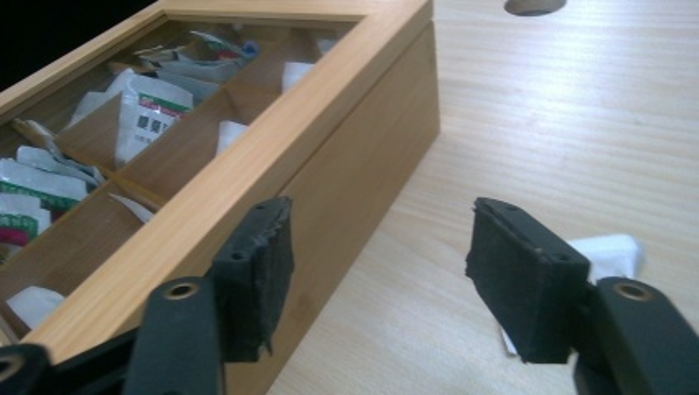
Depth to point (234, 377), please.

I'd estimate 12.2 cm.

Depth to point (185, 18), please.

I'd estimate 26.7 cm.

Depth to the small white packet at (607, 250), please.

I'd estimate 15.2 cm.

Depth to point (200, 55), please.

I'd estimate 23.7 cm.

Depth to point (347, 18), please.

I'd estimate 18.4 cm.

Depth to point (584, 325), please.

I'd estimate 6.6 cm.

